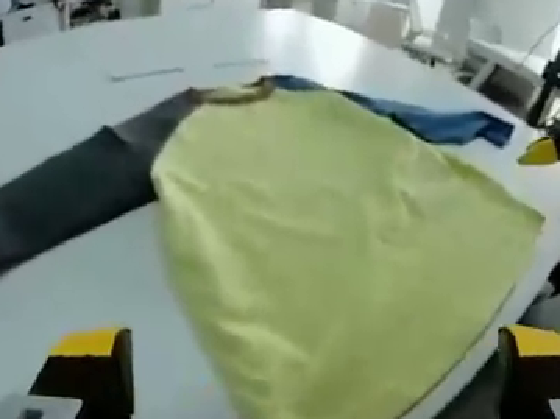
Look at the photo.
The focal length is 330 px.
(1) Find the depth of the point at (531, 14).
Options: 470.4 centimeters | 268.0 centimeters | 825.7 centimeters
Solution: 268.0 centimeters
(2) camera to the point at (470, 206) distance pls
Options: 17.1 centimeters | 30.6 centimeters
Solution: 30.6 centimeters
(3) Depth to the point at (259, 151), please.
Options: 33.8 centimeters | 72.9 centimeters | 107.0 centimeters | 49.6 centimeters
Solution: 33.8 centimeters
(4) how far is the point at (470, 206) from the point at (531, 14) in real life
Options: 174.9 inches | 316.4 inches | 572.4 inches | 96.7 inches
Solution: 174.9 inches
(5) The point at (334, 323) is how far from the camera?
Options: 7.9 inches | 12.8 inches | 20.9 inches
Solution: 7.9 inches
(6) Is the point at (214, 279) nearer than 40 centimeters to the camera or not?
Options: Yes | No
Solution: Yes
